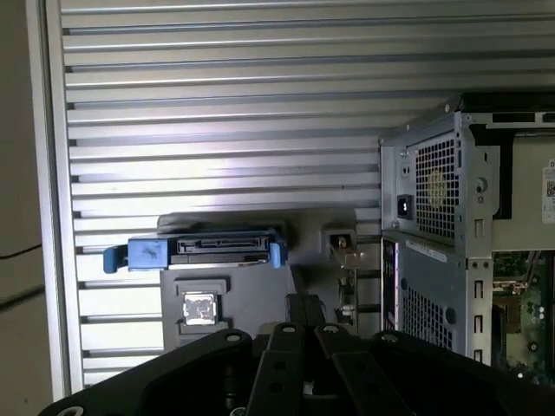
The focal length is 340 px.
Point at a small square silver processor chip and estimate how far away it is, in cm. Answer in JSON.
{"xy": [199, 307], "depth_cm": 36.3}
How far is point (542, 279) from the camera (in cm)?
37.2
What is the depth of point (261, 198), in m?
0.377
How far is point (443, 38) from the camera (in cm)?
37.0
